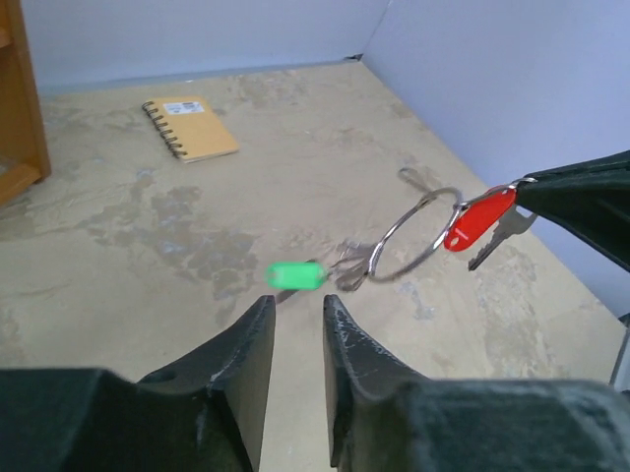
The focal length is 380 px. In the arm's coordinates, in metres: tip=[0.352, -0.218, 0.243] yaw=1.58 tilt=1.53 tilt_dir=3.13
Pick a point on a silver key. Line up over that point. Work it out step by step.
Silver key: at (513, 223)
Spot straight below the gripper: (208, 435)
Error right in the picture ≈ 0.124 m
Error up in the picture ≈ 0.070 m
Picture right, in the arm's axes = (cos(yaw), sin(yaw)) = (cos(1.58), sin(1.58)) = (-0.009, 1.000)
Picture up, in the arm's axes = (-sin(yaw), cos(yaw)) = (-1.000, -0.009)
Move = error right × picture right + error up × picture up = 0.124 × (-0.009, 1.000) + 0.070 × (-1.000, -0.009) = (-0.071, 0.123) m
Goal = tip + move = (0.352, -0.218) + (-0.071, 0.123) = (0.281, -0.095) m
Distance to move = √((-0.071)² + 0.123²) = 0.142 m
Lined up to begin with (within 0.02 m)? 0.142 ≥ 0.02, so no
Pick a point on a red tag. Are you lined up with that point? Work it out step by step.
Red tag: at (482, 215)
Spot straight below the gripper: (208, 435)
Error right in the picture ≈ 0.105 m
Error up in the picture ≈ 0.072 m
Picture right, in the arm's axes = (cos(yaw), sin(yaw)) = (cos(1.58), sin(1.58)) = (-0.009, 1.000)
Picture up, in the arm's axes = (-sin(yaw), cos(yaw)) = (-1.000, -0.009)
Move = error right × picture right + error up × picture up = 0.105 × (-0.009, 1.000) + 0.072 × (-1.000, -0.009) = (-0.073, 0.104) m
Goal = tip + move = (0.352, -0.218) + (-0.073, 0.104) = (0.279, -0.114) m
Distance to move = √((-0.073)² + 0.104²) = 0.127 m
Lined up (within 0.02 m)? 0.127 ≥ 0.02, so no
